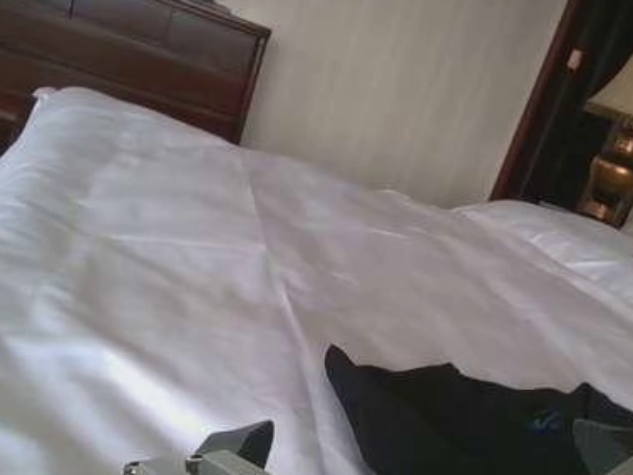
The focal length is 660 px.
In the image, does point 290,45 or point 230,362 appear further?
point 290,45

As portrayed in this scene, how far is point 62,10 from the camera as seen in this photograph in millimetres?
2704

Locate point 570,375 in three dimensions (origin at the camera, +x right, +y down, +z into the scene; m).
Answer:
(0.296, 0.161, 0.736)

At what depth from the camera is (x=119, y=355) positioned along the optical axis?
48.1 centimetres

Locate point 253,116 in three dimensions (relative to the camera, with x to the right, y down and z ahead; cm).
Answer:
(-30.6, -60.5, 344.1)

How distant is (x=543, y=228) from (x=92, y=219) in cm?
111.6

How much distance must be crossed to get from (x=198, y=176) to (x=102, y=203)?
219 mm

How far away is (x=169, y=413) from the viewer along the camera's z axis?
1.439 ft

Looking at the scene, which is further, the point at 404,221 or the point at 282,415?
the point at 404,221

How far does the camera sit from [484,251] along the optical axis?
1.209 m

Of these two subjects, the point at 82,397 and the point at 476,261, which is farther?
the point at 476,261

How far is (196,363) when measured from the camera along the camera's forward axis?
0.497 m

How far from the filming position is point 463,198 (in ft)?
12.573

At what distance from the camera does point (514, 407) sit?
1.978 ft

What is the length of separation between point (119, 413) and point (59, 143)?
0.706m

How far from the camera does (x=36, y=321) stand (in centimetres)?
49.9

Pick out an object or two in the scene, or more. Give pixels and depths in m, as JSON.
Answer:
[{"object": "dark cloth", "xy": [454, 408], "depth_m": 0.563}]

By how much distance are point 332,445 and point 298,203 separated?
2.217 feet
